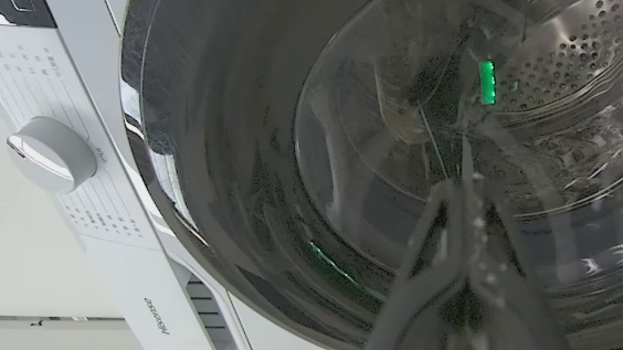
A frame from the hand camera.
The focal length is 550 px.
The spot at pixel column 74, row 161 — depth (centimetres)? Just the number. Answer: 45.0
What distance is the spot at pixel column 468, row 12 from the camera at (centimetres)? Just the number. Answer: 33.3
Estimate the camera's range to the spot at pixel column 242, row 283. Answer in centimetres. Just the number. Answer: 43.7
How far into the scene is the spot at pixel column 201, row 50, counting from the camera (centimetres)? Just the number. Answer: 31.0
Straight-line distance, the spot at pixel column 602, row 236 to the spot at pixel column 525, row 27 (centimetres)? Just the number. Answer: 19.6
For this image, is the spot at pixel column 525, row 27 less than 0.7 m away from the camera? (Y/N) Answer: Y
